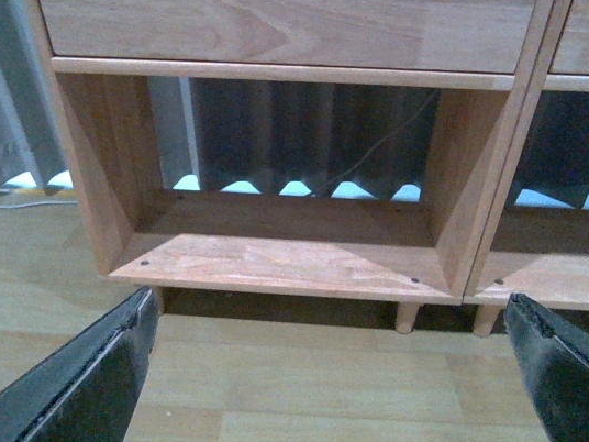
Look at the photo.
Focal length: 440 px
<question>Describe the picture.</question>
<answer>A low wooden shelving unit with an empty compartment stands on a wood floor in front of a dark curtain, with two dark gripper fingers at the photo's lower edges.</answer>
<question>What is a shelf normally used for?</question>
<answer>Storing or displaying things</answer>
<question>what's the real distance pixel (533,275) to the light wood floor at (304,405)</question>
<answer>around 44.8 centimetres</answer>
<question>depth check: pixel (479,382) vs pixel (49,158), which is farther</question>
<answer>pixel (49,158)</answer>
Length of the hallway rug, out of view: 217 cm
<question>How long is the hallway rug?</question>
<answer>The hallway rug is 217 cm long.</answer>
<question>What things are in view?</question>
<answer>Wooden shelving, floor, dark curtain, cable, gripper fingers</answer>
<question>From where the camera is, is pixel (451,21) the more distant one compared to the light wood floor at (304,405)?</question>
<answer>nope</answer>
